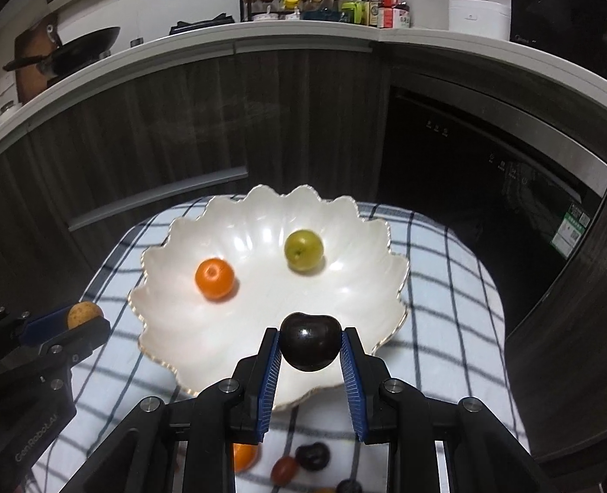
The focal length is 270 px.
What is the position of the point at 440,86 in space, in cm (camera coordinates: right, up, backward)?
(29.0, 35.1, -44.6)

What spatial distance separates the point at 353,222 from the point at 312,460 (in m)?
0.26

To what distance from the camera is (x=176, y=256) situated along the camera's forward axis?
0.30 meters

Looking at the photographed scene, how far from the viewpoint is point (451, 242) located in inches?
14.17

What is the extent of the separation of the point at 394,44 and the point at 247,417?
78.0cm

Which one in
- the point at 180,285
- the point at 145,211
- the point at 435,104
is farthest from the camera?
the point at 145,211

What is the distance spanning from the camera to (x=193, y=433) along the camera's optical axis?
4.9cm

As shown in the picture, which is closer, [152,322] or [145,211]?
[152,322]

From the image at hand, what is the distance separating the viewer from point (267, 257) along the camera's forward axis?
1.134ft

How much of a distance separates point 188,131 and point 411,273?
0.58 metres

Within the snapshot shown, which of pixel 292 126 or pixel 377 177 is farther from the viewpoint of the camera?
pixel 377 177

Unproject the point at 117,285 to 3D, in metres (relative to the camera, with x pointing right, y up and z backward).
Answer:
(-0.268, -0.051, -0.314)

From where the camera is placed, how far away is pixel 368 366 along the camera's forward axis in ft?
0.27

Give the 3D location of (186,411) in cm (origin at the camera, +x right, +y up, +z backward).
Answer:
(-3.5, -4.8, -6.2)

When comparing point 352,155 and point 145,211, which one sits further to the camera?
point 352,155

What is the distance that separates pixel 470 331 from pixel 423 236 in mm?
165

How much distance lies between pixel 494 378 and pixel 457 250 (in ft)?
0.65

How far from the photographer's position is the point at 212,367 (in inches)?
8.87

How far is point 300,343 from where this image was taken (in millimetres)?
105

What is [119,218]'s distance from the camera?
0.63m

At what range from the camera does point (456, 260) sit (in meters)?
0.33

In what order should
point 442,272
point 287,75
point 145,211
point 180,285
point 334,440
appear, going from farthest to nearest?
point 145,211, point 287,75, point 442,272, point 180,285, point 334,440

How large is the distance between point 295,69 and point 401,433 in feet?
2.29
